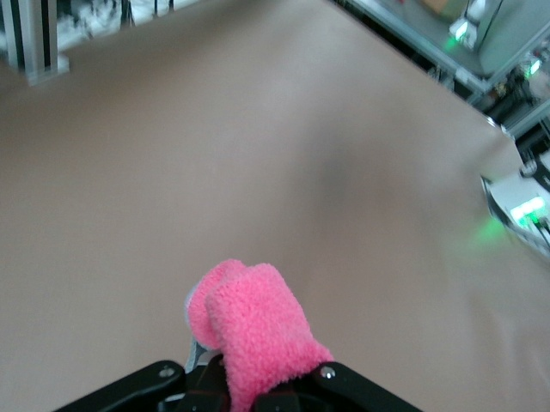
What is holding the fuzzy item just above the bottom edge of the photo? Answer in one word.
Gripper
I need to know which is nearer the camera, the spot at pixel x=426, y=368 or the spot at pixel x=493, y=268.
The spot at pixel x=426, y=368
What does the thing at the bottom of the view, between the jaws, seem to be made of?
It seems to be made of soft, fluffy fabric.
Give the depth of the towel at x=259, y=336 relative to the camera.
11.7 centimetres
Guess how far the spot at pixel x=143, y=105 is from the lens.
51.8 centimetres
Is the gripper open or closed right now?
Closed on something
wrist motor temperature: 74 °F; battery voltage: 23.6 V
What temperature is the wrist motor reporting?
74 °F
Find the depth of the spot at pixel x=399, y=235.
62.2 centimetres
